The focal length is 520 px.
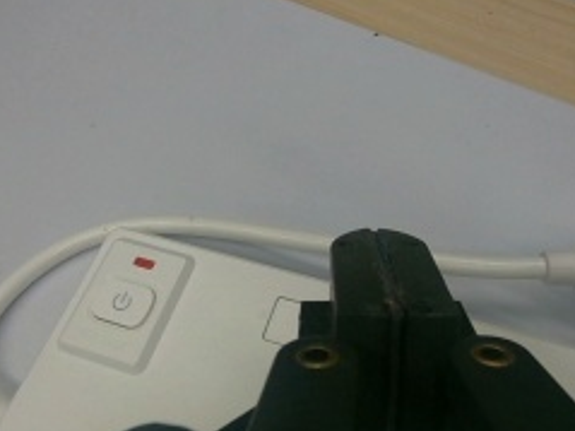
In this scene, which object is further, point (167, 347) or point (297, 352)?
point (167, 347)

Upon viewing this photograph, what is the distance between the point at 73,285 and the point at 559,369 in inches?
6.42

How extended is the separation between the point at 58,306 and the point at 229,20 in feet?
0.525

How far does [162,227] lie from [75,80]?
106mm

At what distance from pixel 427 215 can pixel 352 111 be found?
6.0cm

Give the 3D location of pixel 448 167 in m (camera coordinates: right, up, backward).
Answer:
(0.064, 0.019, -0.203)

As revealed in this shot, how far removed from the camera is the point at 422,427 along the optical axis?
76 millimetres

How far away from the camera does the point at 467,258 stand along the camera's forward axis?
0.157 metres

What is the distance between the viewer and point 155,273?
0.163 meters

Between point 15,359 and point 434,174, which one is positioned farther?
point 434,174

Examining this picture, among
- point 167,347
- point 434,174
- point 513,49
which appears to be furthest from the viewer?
point 513,49

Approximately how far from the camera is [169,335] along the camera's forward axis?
15.3 cm

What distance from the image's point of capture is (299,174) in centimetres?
21.0

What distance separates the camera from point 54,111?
247 mm

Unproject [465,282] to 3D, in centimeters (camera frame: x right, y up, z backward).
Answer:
(6.2, -2.3, -17.6)

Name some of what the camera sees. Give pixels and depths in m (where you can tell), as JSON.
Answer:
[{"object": "power button", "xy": [123, 304], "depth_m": 0.158}, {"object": "short looped cord", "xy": [1, 304]}]

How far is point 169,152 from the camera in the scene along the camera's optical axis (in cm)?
22.5

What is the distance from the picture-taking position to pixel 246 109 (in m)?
0.233
